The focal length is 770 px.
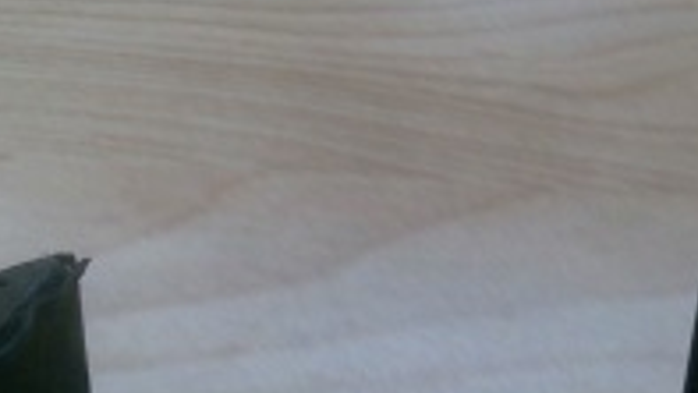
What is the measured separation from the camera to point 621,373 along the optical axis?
0.433 ft

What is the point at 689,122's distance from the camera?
0.502ft

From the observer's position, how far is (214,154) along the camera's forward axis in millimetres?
154

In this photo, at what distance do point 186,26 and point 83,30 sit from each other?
23 mm

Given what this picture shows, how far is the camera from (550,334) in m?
0.135

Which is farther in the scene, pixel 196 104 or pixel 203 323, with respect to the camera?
pixel 196 104

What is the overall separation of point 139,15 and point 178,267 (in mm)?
60

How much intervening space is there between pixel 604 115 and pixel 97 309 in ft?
0.343

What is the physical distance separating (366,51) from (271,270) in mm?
52

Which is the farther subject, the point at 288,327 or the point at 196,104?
the point at 196,104

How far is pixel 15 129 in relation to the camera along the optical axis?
0.158 metres

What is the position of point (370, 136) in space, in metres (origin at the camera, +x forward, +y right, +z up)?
(0.154, 0.004, 0.012)

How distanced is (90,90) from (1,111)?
0.062 feet

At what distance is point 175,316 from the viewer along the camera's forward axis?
0.456ft

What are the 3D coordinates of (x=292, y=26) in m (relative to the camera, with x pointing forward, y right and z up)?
(0.166, -0.012, 0.036)

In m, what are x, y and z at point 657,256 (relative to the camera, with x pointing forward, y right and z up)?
(0.141, 0.056, -0.011)

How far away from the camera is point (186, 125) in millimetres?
157

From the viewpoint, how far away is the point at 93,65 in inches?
6.46

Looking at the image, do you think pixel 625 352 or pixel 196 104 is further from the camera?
pixel 196 104

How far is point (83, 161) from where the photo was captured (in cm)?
15.4

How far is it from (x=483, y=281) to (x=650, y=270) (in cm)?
3.0
